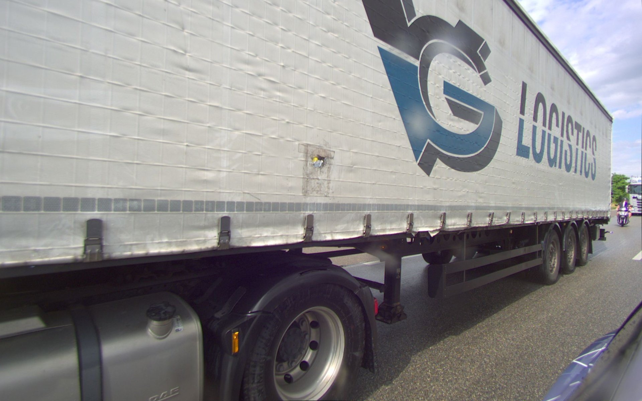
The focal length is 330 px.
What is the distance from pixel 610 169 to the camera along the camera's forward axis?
8957 mm

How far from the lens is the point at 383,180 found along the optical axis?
253 centimetres

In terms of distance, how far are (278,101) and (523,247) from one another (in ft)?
19.1

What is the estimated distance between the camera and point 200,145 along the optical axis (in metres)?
1.48

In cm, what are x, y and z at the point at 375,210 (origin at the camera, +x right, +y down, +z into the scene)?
(41, 9, 229)

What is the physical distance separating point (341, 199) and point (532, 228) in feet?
16.6

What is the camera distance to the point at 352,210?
2.22 meters

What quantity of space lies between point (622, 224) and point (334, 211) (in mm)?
23988

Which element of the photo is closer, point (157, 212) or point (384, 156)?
point (157, 212)

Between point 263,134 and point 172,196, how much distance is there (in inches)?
19.8

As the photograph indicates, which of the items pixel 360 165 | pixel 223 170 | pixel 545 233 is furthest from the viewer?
pixel 545 233

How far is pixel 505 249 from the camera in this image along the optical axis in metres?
6.20

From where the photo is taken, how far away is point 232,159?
1.51 meters

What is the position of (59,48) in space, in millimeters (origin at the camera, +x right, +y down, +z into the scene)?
(-950, -526, 1225)

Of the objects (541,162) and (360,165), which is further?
(541,162)

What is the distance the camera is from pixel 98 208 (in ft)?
4.11

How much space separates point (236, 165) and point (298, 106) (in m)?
0.46

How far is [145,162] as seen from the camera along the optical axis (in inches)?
52.5

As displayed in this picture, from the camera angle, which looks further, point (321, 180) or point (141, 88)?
point (321, 180)

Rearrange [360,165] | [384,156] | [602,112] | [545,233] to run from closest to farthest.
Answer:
[360,165] → [384,156] → [545,233] → [602,112]

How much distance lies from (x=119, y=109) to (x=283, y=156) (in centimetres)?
73

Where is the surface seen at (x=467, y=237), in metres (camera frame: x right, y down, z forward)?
(1.85, 0.48, 4.08)

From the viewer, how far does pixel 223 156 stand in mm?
1519
